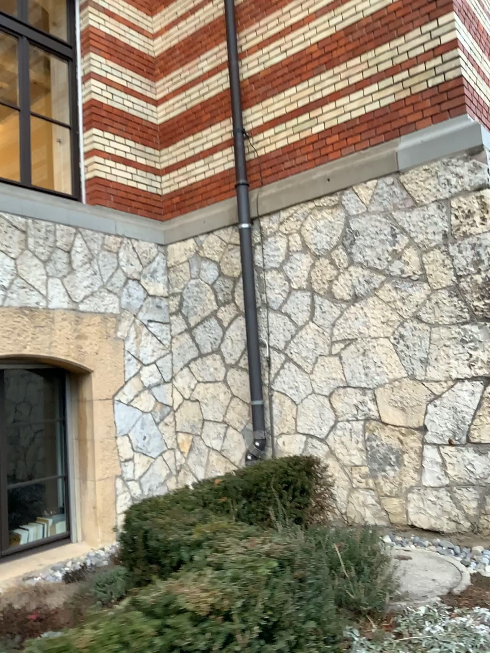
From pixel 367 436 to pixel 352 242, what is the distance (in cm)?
152

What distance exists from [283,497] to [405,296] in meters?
1.73

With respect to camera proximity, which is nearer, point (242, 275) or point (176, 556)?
point (176, 556)

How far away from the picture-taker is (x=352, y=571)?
2.72m

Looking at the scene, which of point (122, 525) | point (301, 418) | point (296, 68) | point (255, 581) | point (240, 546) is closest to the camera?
point (255, 581)

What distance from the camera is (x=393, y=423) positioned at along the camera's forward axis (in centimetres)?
403

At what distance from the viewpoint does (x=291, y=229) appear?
15.5ft

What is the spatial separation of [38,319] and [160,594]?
11.2ft

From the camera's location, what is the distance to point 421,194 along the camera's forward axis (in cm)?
399

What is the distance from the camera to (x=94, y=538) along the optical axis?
4.82 metres

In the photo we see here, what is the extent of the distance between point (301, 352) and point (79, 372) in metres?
1.99

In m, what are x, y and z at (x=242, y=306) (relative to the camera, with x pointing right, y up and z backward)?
(-0.01, 0.12, -4.88)

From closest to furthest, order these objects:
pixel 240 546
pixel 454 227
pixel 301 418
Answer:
pixel 240 546
pixel 454 227
pixel 301 418

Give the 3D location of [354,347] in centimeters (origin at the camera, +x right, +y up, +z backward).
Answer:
(87, -22, -429)

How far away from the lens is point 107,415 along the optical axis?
4.92 metres

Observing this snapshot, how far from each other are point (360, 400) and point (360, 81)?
259 centimetres

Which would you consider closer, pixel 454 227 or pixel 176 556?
pixel 176 556

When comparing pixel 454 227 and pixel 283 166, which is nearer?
pixel 454 227

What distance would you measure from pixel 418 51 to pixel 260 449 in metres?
3.50

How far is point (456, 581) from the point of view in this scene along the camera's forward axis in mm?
3139

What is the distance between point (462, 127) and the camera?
3822mm

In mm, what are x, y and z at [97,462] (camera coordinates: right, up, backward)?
(-1308, -1268, -4852)

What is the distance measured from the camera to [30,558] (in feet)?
14.4
